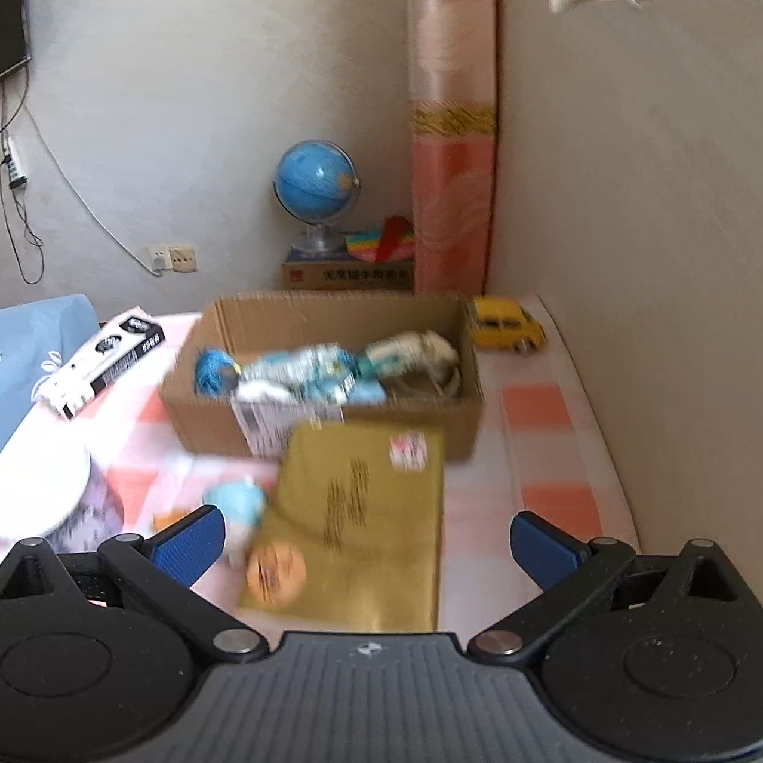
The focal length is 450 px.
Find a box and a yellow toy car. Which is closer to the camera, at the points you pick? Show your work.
Box: pixel (206, 412), depth ≈ 29.8 cm
Yellow toy car: pixel (507, 326), depth ≈ 41.3 cm
Depths: 29.8 < 41.3
Closer to the camera: box
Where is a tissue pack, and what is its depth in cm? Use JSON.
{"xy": [361, 514], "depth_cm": 22.4}
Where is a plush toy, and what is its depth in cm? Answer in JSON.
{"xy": [239, 502], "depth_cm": 25.4}
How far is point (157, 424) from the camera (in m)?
0.373
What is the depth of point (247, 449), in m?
0.323
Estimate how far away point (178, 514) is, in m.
0.288
